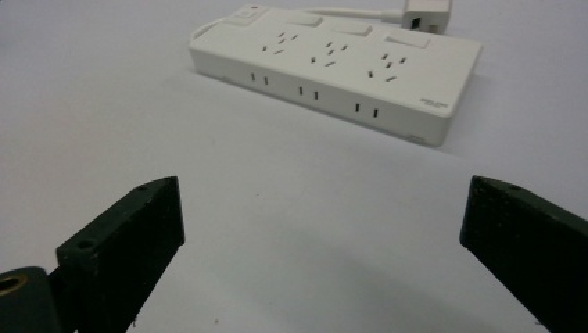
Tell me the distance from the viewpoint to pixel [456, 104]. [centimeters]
17.5 cm
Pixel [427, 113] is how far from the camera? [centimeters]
17.3 cm
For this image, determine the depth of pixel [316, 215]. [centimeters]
16.4 cm
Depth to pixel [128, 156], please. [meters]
0.209 m
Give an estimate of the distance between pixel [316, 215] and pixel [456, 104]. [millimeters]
104 mm
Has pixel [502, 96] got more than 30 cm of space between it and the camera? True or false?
false
